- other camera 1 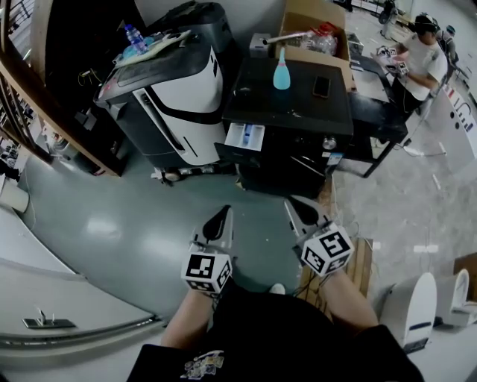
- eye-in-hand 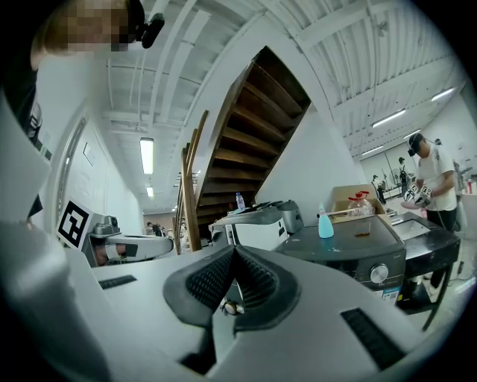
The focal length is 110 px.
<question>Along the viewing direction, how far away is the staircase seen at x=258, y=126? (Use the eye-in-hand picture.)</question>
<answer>1.35 m</answer>
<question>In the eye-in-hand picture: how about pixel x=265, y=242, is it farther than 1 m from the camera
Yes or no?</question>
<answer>no</answer>
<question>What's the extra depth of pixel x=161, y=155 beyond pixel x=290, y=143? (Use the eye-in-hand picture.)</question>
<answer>0.38 m</answer>
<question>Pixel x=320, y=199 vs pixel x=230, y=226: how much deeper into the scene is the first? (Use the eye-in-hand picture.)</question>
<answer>0.58 m</answer>
